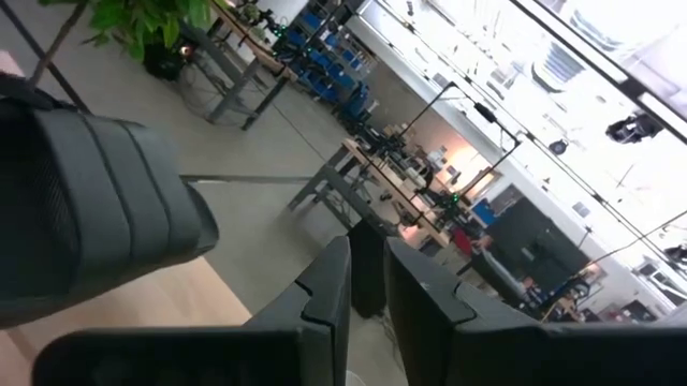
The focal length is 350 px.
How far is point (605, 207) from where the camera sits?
3.810 meters

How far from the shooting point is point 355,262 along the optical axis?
2724 millimetres

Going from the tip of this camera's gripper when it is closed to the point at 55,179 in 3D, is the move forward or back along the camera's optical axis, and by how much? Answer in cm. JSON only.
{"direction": "forward", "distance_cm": 5.0}

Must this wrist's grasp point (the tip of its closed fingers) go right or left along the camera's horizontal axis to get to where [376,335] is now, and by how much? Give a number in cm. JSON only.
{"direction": "right", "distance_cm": 25.7}

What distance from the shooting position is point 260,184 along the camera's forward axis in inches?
123.34

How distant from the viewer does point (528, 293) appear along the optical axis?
270.2cm

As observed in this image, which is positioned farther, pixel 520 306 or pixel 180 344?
pixel 520 306

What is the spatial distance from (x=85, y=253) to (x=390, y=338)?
290.1 centimetres

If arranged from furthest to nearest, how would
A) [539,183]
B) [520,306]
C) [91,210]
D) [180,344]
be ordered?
[539,183], [520,306], [91,210], [180,344]

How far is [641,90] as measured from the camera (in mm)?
2099

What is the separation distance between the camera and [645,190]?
364.9cm

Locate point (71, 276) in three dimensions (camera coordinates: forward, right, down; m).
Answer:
(0.159, -0.124, 0.040)

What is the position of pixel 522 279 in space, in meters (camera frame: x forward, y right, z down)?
(2.779, 1.445, 0.712)

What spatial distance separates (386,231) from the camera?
2819 mm

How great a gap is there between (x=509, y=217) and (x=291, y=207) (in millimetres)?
1871

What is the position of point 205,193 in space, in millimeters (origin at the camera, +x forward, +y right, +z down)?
(2415, -939, 22)

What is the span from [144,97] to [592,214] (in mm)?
4617

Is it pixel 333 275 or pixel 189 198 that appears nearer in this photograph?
pixel 333 275

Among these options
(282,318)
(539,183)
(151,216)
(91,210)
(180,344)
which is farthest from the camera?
(539,183)

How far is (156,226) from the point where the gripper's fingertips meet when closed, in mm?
135

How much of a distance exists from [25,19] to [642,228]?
576.7 cm

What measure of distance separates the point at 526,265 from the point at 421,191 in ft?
3.463

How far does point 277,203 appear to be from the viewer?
10.195 ft

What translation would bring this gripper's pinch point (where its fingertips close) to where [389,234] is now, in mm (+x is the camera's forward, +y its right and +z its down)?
(2691, 370, 333)

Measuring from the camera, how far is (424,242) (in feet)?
10.389

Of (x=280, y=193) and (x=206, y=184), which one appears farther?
(x=280, y=193)
